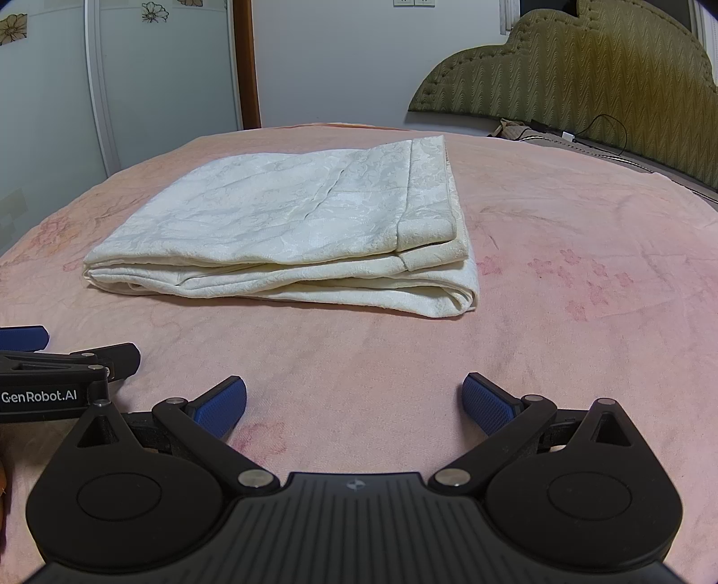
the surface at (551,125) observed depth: 103.0 cm
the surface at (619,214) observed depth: 31.6 cm
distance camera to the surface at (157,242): 18.7 cm
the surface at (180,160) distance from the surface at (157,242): 40.5 cm
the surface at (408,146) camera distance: 29.3 cm
